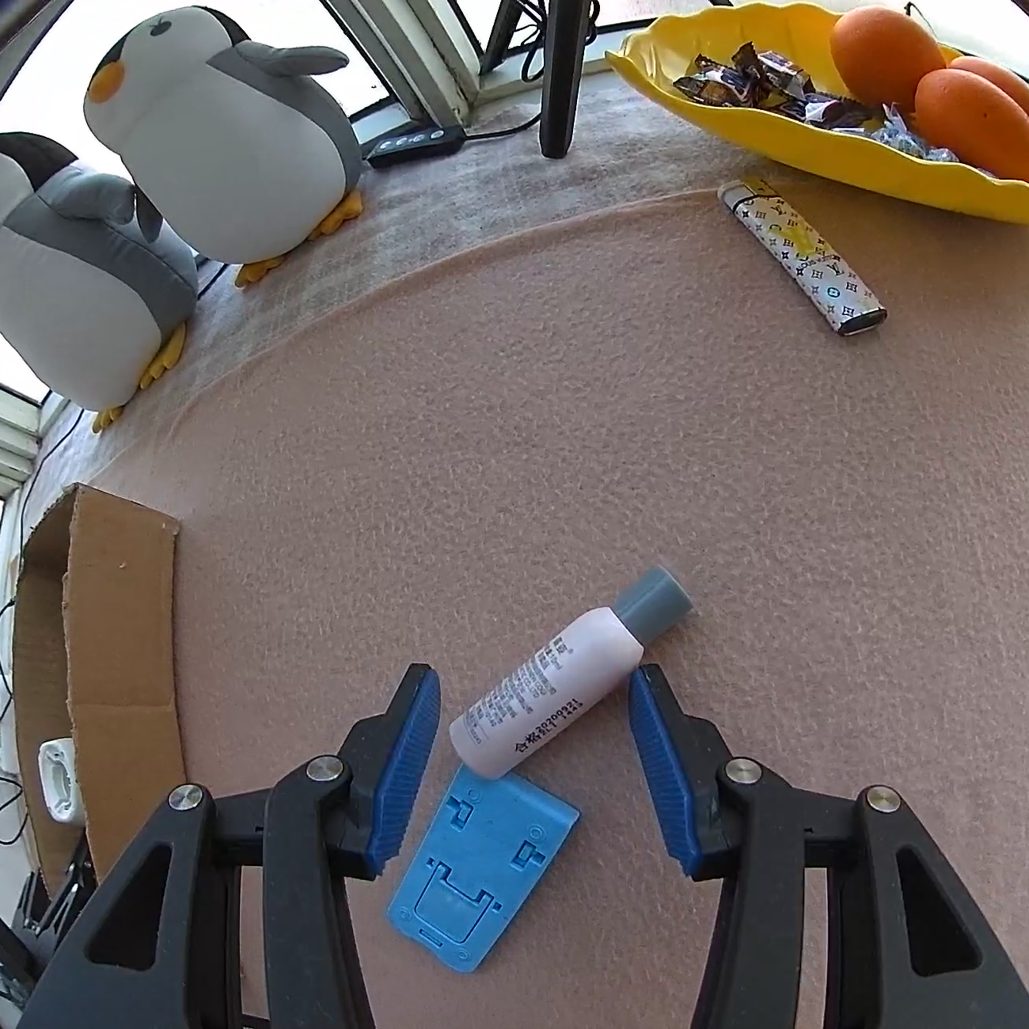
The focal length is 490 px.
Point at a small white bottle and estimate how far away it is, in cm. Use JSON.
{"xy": [555, 689], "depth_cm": 11.6}
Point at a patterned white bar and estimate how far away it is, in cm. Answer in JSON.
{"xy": [804, 258], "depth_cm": 12.6}
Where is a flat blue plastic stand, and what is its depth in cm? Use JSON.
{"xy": [484, 879], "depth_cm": 12.1}
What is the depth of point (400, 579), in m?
0.158
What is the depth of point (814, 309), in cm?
13.2
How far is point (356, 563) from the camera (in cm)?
16.5
